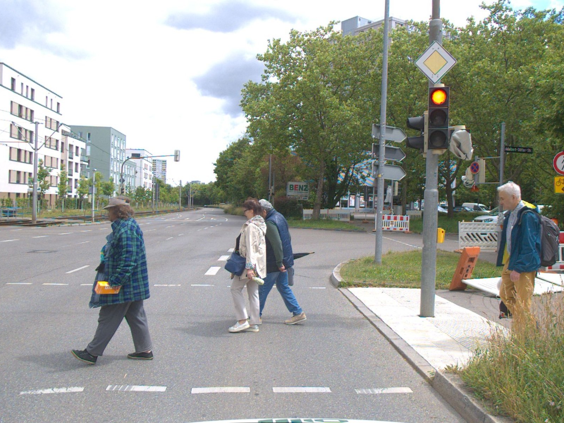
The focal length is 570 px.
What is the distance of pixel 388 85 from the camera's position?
1406 cm

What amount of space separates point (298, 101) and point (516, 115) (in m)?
15.0

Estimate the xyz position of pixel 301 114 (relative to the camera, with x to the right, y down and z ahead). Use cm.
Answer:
(150, -696, 4277)

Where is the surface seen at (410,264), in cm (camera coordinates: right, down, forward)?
(326, 128, 1452)

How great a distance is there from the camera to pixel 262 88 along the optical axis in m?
44.0

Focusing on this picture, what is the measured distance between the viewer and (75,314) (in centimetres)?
798

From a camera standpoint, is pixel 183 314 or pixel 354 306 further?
pixel 354 306

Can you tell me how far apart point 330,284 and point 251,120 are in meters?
35.0

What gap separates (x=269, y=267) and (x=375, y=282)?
4.51 meters

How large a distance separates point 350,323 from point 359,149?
127 feet

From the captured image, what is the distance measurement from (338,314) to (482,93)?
111ft

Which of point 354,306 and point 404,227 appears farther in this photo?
point 404,227

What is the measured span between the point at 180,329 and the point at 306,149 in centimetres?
4256

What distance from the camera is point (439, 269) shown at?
1355 centimetres

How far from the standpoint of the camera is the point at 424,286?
433 inches

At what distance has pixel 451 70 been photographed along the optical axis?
7920mm

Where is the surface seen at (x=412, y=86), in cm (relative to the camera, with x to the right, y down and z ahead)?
(867, -786, 3780)

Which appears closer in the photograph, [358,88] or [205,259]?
[205,259]

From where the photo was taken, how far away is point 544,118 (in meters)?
16.8

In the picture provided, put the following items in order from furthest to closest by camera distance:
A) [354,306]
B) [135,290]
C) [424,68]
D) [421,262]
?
[421,262] → [354,306] → [424,68] → [135,290]

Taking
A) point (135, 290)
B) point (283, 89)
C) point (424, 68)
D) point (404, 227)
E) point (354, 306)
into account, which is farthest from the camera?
point (283, 89)

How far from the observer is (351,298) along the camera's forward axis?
970 centimetres

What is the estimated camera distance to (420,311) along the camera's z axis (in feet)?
27.6
